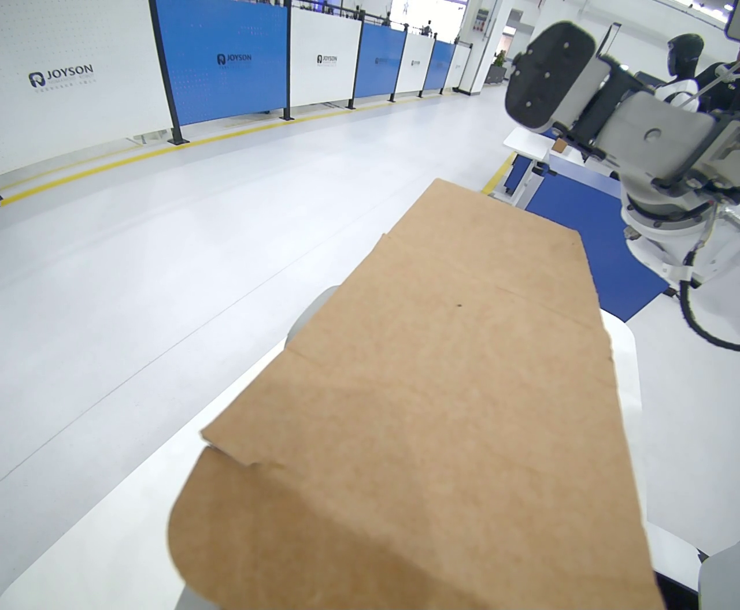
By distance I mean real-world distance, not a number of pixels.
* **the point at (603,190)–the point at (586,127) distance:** 42.5 in
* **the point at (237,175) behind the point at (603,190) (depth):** 49.0 in
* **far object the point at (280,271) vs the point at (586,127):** The point at (280,271)
